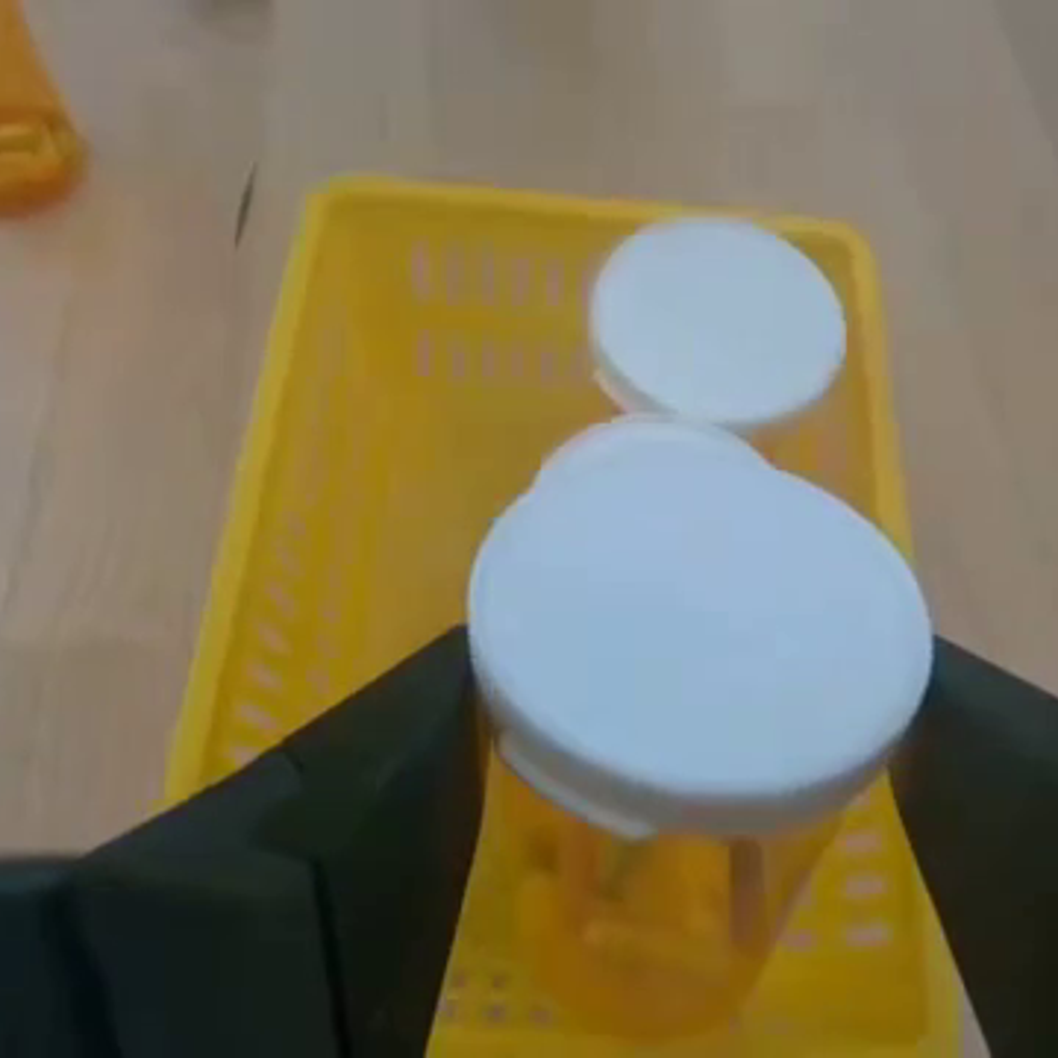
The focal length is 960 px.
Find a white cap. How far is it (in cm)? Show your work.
Location: (715, 310)
Edge pixels: (591, 298), (845, 346)
Span in pixels = √((845 - 591)² + (346 - 298)²) = 258 px
Physical span ≈ 4.1 cm
Distance from the camera = focal length × physical span / span in pixels = 960 × 4.1 / 258 = 15.3 cm
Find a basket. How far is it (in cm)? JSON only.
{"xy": [427, 386], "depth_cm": 21.3}
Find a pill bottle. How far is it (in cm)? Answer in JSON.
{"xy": [700, 642], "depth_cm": 9.2}
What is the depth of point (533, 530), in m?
0.100
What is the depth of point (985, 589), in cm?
22.3
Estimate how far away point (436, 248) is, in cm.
18.6
